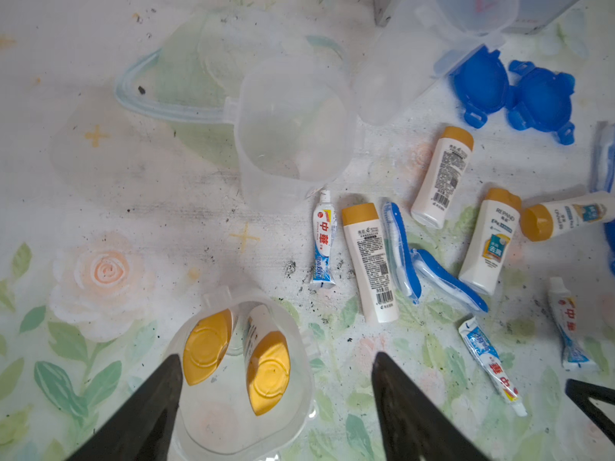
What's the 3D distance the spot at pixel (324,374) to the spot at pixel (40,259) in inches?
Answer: Around 12 inches
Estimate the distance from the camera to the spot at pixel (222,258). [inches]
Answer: Around 10 inches
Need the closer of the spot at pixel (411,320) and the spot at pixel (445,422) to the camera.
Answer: The spot at pixel (445,422)
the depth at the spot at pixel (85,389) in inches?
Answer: Around 9 inches
